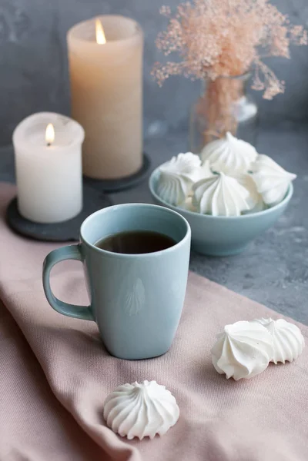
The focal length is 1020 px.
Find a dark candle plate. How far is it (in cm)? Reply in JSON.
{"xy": [58, 228], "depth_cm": 91.4}
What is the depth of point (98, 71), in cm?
95.8
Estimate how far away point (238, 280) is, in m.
0.86
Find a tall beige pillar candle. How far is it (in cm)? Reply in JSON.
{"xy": [107, 94], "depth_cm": 96.9}
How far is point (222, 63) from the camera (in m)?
0.93
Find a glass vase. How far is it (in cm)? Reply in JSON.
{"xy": [223, 112], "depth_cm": 96.0}
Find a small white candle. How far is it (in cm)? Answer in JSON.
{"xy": [48, 167], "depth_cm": 90.7}
